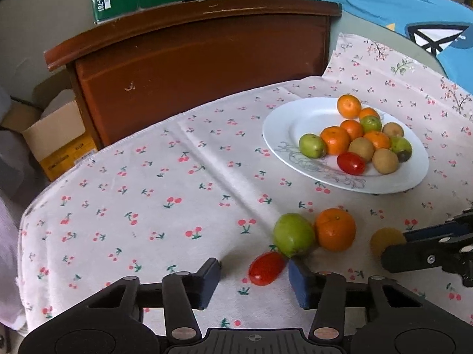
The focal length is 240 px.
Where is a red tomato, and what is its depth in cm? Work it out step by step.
Position in the image: (266, 268)
Opposite edges: (251, 283), (281, 254)
Size in the image = √((281 − 251)² + (283 − 254)²) = 42 px
True size ≈ 2.9 cm
Depth = focal length × true size ÷ size in the image = 240 × 2.9 ÷ 42 = 16.6 cm
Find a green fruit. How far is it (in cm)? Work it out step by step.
Position in the image: (294, 234)
Opposite edges: (273, 240), (313, 228)
Size in the image = √((313 − 273)² + (240 − 228)²) = 42 px
True size ≈ 2.9 cm
Depth = focal length × true size ÷ size in the image = 240 × 2.9 ÷ 42 = 16.6 cm
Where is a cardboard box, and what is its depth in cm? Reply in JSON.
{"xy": [57, 135], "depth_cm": 31.8}
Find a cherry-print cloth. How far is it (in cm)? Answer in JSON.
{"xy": [157, 190], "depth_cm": 23.0}
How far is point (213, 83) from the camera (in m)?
0.336
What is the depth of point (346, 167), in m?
0.221
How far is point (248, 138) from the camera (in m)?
0.285
